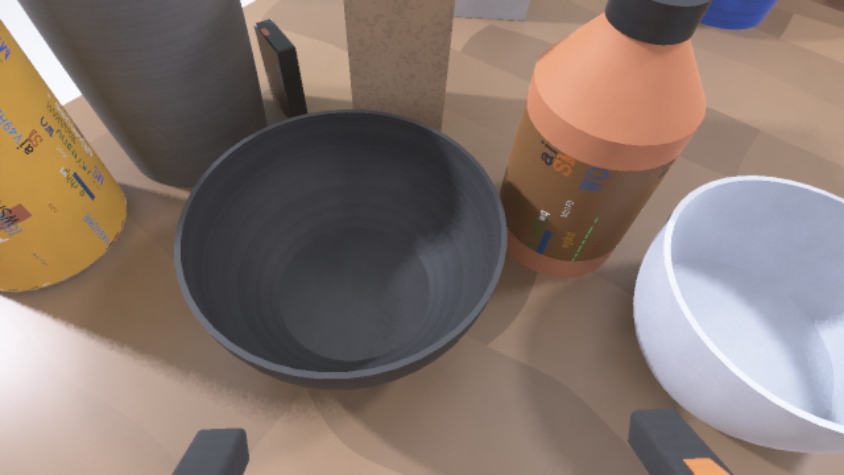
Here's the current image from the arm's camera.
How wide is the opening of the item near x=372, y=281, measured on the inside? 11.9 cm
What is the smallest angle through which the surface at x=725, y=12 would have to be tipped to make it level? 86°
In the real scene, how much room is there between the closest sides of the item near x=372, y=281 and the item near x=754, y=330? 5.9 cm
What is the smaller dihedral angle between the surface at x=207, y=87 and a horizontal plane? 88°
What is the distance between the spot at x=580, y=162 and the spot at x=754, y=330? 12.4 cm
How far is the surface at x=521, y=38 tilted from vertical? 90°
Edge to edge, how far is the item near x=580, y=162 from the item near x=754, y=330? 1.1 cm
